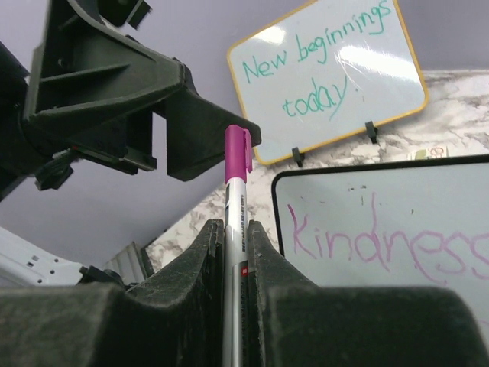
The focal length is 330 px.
Query: What would you say the width of the pink marker cap at 237,134 is? Answer in cm.
Result: about 1.5 cm
Query: what depth is the pink marker cap at 237,134 at
Answer in cm.
Result: about 18.5 cm
Query: If I'm looking through this camera, how far away is the whiteboard at 325,69? Answer in cm.
Result: about 64.4 cm
